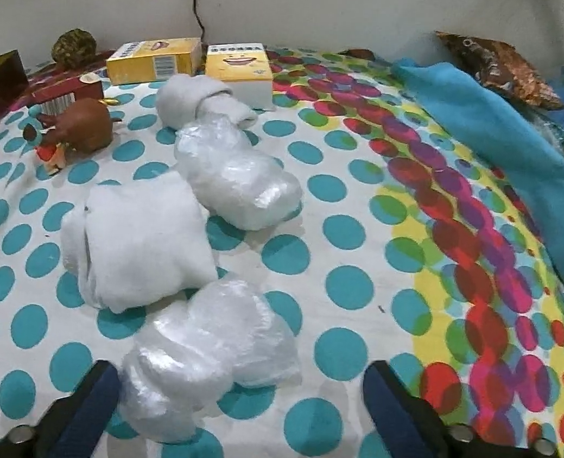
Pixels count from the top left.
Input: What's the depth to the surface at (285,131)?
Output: 23.7 centimetres
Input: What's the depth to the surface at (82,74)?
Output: 31.0 centimetres
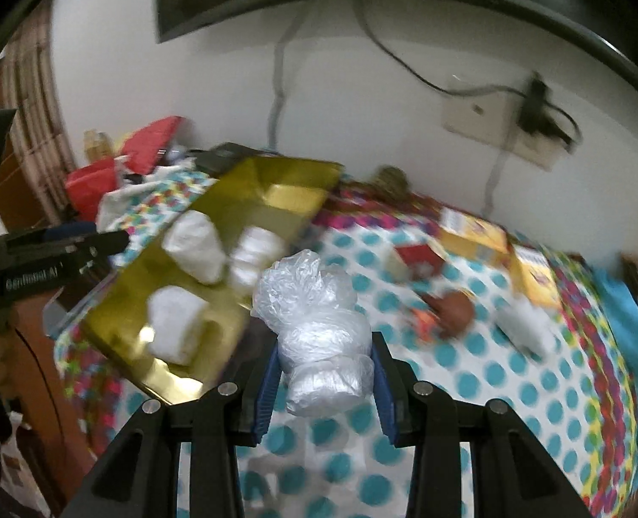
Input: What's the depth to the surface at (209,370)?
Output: 18.9 centimetres
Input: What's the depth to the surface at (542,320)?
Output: 16.7 centimetres
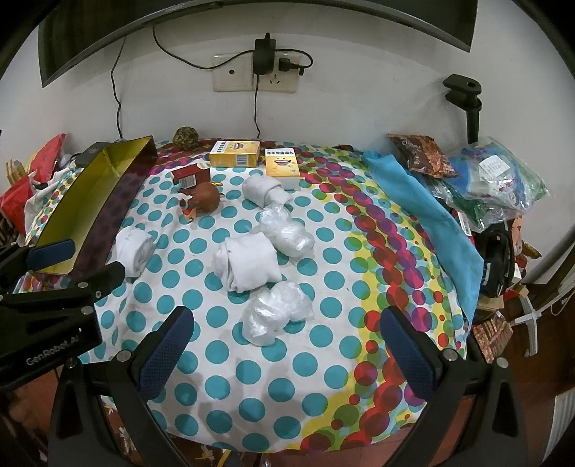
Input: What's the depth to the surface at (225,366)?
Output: 18.2 centimetres
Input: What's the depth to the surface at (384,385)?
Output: 17.4 centimetres
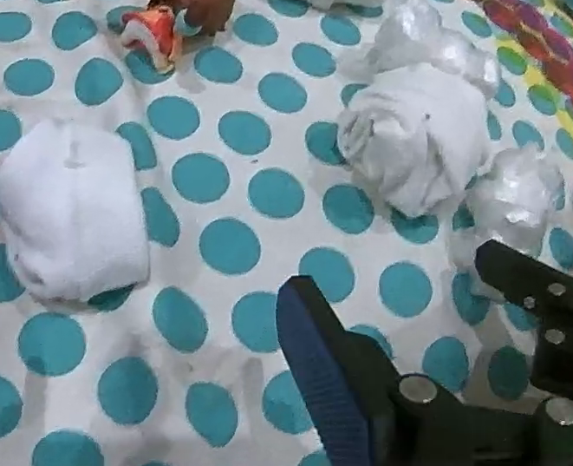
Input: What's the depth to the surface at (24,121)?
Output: 20.7 centimetres
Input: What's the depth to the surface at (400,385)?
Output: 8.8 centimetres
